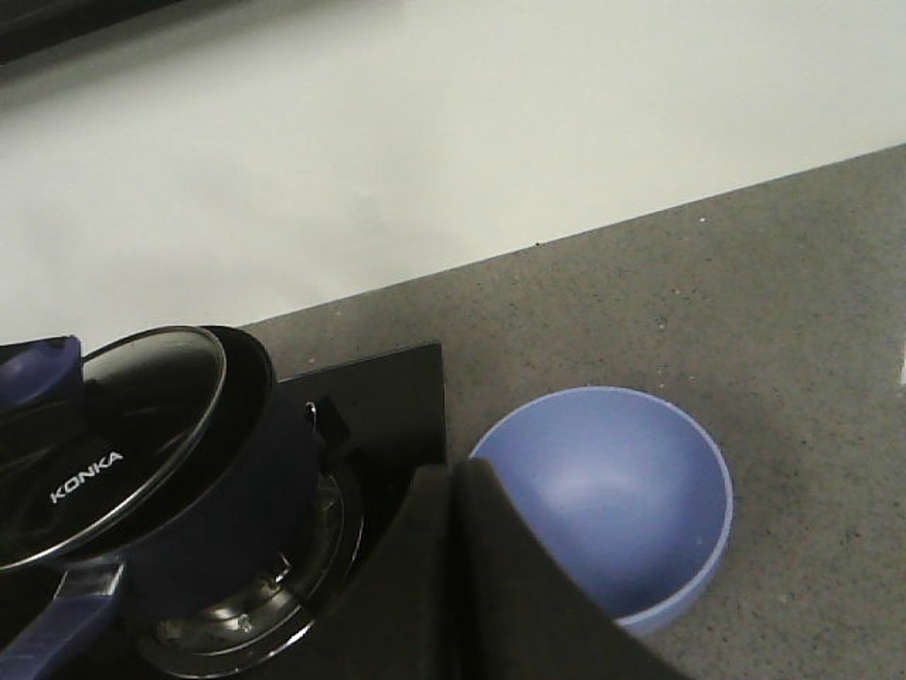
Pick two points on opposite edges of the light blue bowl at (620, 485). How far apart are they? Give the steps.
Physical span ≈ 14.4 cm
Edges: (545, 397), (706, 584)
Span in pixels = sqrt((706 - 545)^2 + (584 - 397)^2) = 247 px
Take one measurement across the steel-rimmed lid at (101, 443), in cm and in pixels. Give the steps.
Physical span ≈ 6.7 cm
Edges: (71, 399), (141, 502)
Span in pixels = sqrt((141 - 71)^2 + (502 - 399)^2) = 125 px
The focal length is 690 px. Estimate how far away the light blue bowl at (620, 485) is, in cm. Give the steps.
Distance = focal length * physical span / span in pixels = 690 * 14.4 / 247 = 40.2 cm
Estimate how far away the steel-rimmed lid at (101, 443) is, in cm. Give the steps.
Distance = focal length * physical span / span in pixels = 690 * 6.7 / 125 = 37.0 cm
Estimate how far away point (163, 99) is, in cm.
54.7
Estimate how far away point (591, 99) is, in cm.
57.2
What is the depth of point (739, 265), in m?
0.568
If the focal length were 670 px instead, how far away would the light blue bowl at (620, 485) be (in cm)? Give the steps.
Distance = focal length * physical span / span in pixels = 670 * 14.4 / 247 = 39.1 cm
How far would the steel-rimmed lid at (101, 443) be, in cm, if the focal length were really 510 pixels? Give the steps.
Distance = focal length * physical span / span in pixels = 510 * 6.7 / 125 = 27.3 cm
